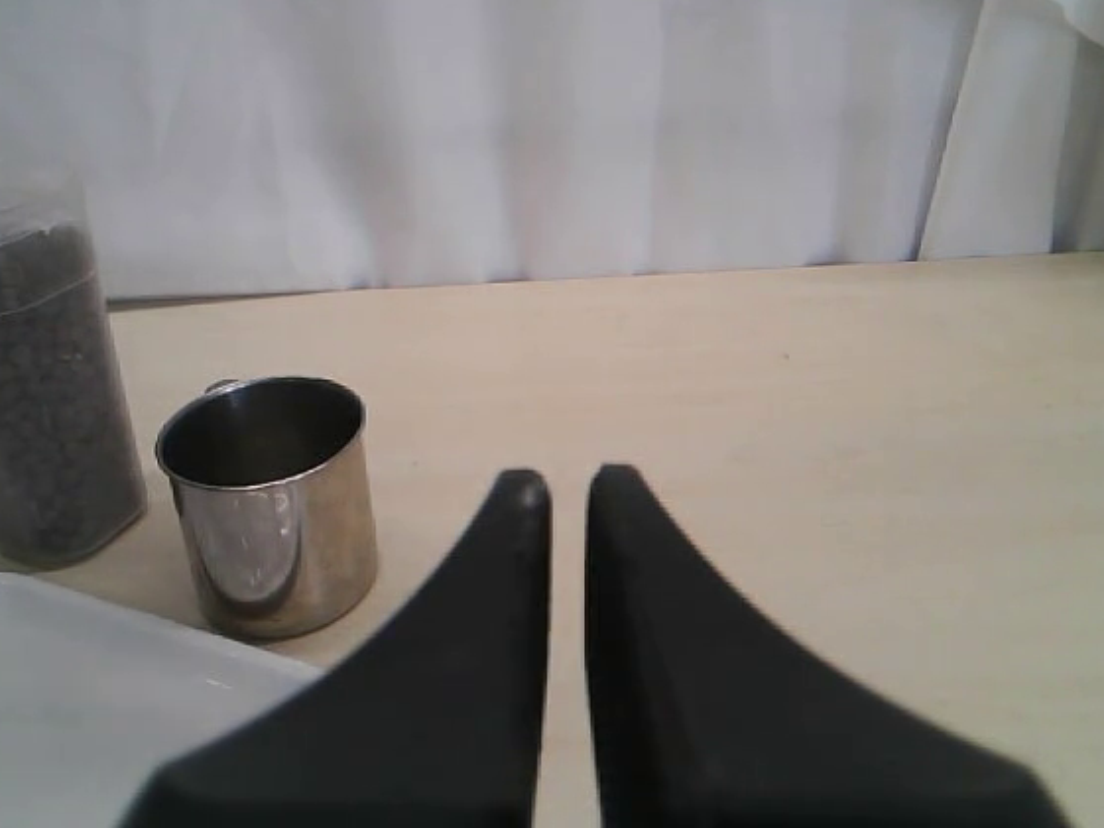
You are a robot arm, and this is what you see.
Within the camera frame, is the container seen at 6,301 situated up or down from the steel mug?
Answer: up
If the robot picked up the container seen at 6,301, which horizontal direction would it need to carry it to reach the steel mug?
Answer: right
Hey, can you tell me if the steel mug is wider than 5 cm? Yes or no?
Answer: Yes
